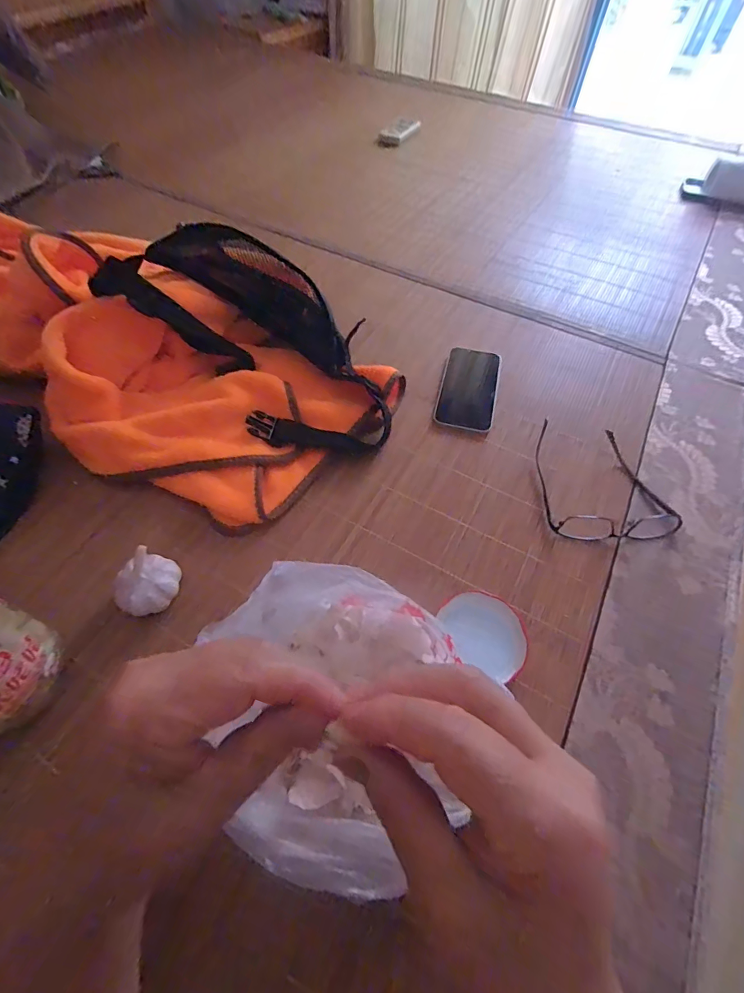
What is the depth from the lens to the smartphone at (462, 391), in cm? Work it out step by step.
Edges: (476, 350), (460, 430)
True size parallel to the image plane: about 10.8 cm
Apparent size = sqrt((476 - 460)^2 + (430 - 350)^2) = 82 px
Focal length: about 430 px
Depth = focal length * true size / apparent size = 430 * 10.8 / 82 = 56.6 cm
